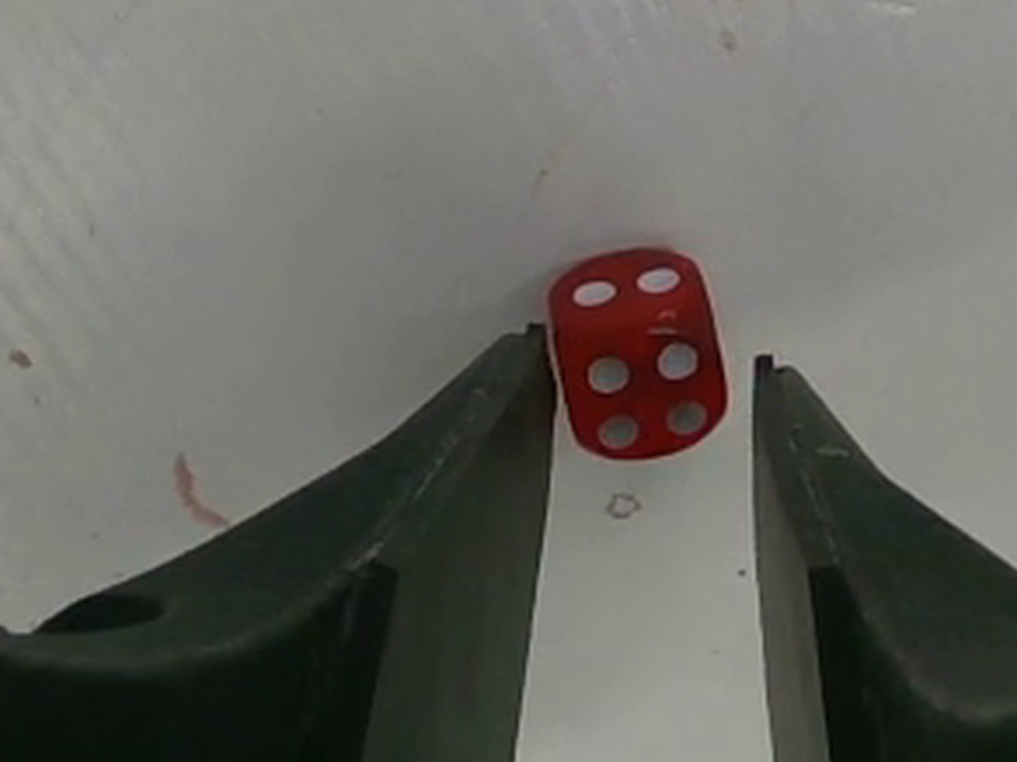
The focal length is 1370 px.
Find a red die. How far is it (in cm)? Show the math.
Location: (635, 353)
Edge pixels: (617, 253), (658, 458)
Span in the image = √((658 - 617)² + (458 - 253)²) = 209 px
Actual span ≈ 2.3 cm
Depth = focal length × actual span / span in the image = 1370 × 2.3 / 209 = 15.1 cm
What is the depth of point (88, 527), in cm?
16.1
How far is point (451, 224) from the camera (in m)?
0.151
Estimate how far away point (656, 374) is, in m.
0.149
